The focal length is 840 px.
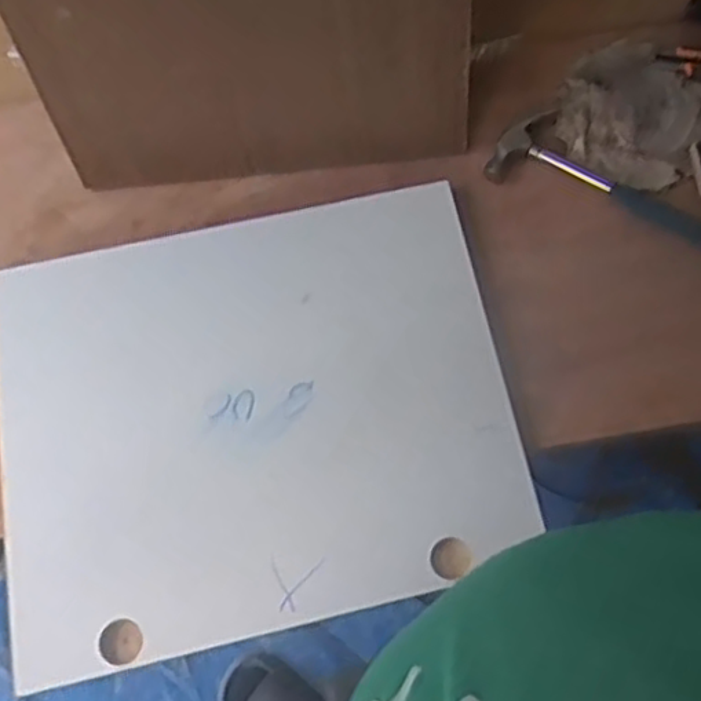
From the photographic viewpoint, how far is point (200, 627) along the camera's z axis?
0.764 meters

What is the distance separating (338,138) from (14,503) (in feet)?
1.498

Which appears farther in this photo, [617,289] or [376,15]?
[617,289]

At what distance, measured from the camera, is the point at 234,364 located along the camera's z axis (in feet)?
2.635

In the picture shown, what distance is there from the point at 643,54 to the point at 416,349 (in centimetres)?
42.6

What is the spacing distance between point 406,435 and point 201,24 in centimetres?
42.1

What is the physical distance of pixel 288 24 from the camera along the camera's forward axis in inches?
29.74

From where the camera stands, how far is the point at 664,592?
0.297 meters

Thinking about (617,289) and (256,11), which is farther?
(617,289)

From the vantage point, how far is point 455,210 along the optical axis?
0.841 metres

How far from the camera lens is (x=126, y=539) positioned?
2.548 feet

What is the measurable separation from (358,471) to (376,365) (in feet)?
0.332

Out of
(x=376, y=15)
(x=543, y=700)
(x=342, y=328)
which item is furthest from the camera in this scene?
(x=342, y=328)

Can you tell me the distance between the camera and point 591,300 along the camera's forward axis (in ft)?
2.706

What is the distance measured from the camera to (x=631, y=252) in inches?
32.39

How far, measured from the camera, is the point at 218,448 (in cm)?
79.4

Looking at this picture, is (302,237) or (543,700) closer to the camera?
(543,700)

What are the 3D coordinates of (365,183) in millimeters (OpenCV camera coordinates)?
(17, -176, 877)

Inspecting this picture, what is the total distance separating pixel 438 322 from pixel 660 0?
538 mm

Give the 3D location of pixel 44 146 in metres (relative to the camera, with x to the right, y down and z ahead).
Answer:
(-0.317, -0.215, 0.905)

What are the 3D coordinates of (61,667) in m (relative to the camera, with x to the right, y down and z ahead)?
(-0.236, 0.260, 0.744)

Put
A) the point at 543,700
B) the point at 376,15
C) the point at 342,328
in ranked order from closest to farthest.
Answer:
1. the point at 543,700
2. the point at 376,15
3. the point at 342,328

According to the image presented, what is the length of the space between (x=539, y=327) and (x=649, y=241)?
14.2cm
